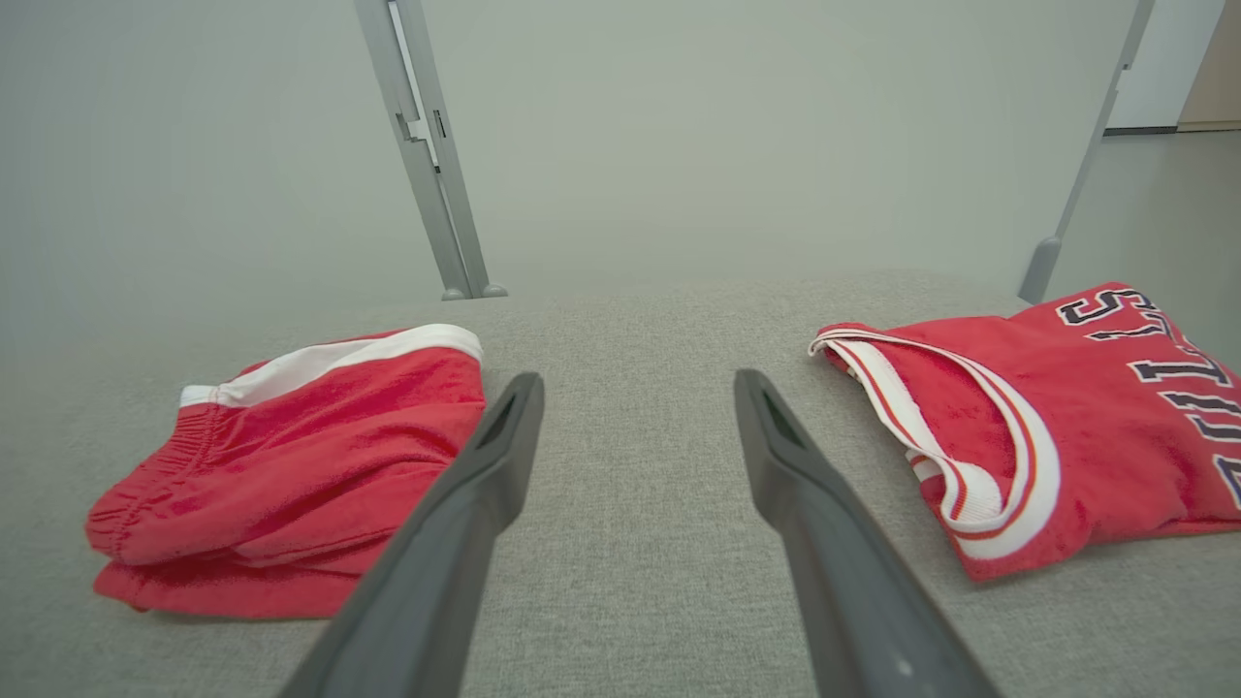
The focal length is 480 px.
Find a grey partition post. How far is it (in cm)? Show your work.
Pixel: (437, 182)
Edges: (402, 156), (452, 141)
Size in pixels = sqrt((452 - 402)^2 + (156 - 141)^2) = 52 px
Physical size ≈ 7.6 cm
Distance = focal length * physical size / size in pixels = 480 * 7.6 / 52 = 70.2 cm
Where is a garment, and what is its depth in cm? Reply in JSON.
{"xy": [252, 517], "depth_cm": 17.9}
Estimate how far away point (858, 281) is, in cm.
42.4
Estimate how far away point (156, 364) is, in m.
0.381
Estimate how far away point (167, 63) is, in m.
0.595
